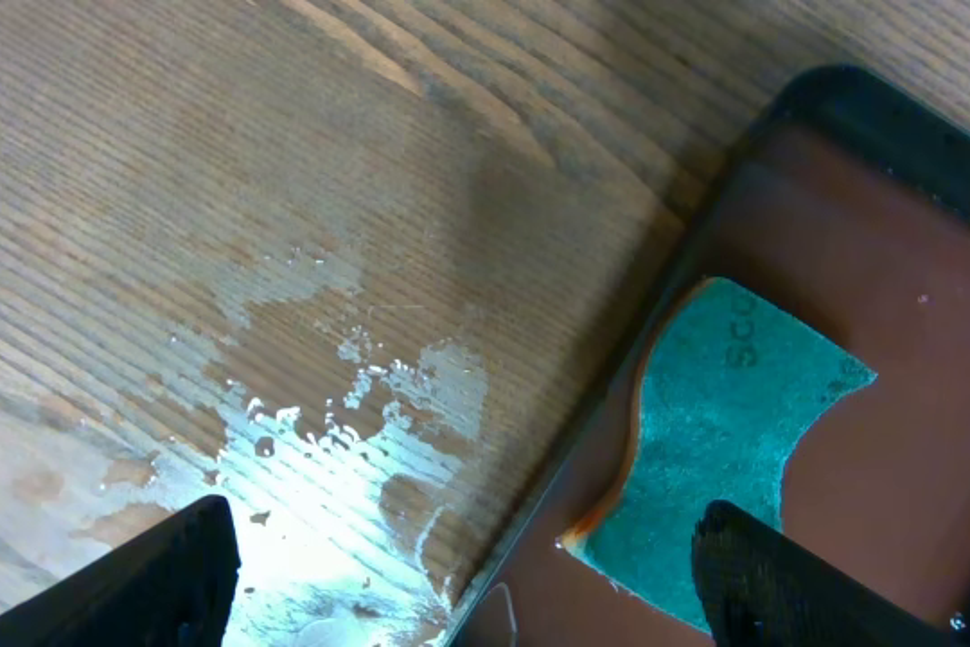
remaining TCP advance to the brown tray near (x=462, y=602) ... 9.5 cm
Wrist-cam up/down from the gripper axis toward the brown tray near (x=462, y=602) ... Down
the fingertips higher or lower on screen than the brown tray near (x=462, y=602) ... Higher
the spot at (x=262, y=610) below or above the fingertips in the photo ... Below
